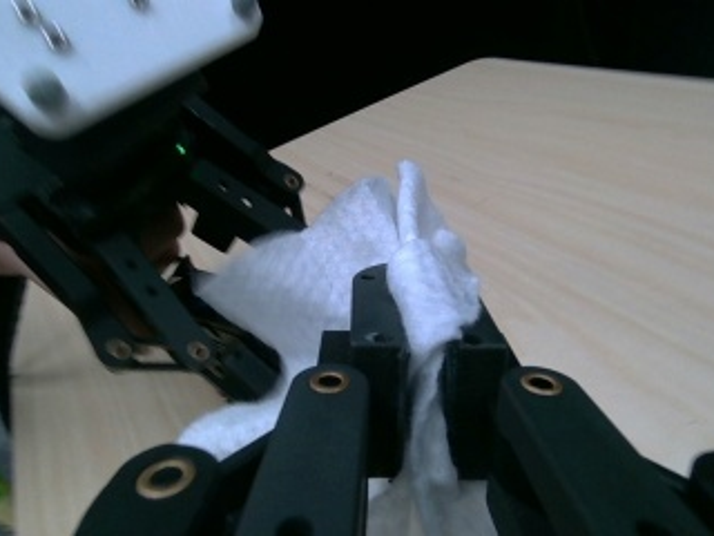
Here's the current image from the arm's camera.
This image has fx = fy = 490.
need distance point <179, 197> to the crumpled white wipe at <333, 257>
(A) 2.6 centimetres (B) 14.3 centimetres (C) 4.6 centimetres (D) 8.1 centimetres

D

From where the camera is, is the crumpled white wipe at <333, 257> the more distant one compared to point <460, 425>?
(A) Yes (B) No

A

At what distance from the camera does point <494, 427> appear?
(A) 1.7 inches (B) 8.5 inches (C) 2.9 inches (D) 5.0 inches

C

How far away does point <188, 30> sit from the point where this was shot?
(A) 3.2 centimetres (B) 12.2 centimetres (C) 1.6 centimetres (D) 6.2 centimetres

B

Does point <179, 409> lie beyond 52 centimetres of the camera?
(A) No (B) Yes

A

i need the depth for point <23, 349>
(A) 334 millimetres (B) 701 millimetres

A

